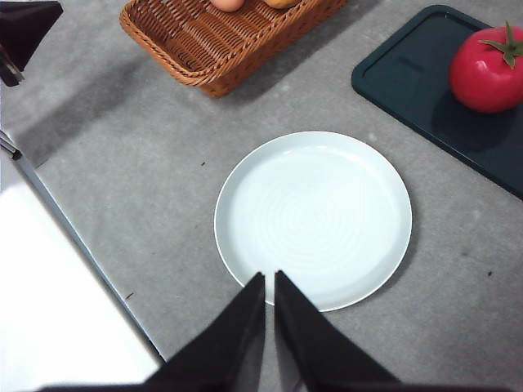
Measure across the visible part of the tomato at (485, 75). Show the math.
Actual size ~ 7.6 cm
Edge pixels: (485, 28), (485, 112)
Size in pixels = 112 - 28 = 84 px
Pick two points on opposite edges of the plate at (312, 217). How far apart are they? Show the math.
Actual size ~ 18.7 cm
Edge pixels: (216, 203), (410, 236)
Size in pixels = sqrt((410 - 216)**2 + (236 - 203)**2) = 197 px
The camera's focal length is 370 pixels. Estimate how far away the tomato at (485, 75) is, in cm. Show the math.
Depth = focal length * actual size / size in pixels = 370 * 7.6 / 84 = 33.5 cm
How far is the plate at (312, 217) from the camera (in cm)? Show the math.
Depth = focal length * actual size / size in pixels = 370 * 18.7 / 197 = 35.1 cm
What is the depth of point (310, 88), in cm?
43.9
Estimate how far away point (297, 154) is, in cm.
39.5
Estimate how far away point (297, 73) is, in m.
0.453
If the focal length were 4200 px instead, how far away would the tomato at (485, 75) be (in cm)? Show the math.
Depth = focal length * actual size / size in pixels = 4200 * 7.6 / 84 = 380.0 cm
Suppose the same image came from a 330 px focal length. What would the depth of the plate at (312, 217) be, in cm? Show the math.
Depth = focal length * actual size / size in pixels = 330 * 18.7 / 197 = 31.3 cm
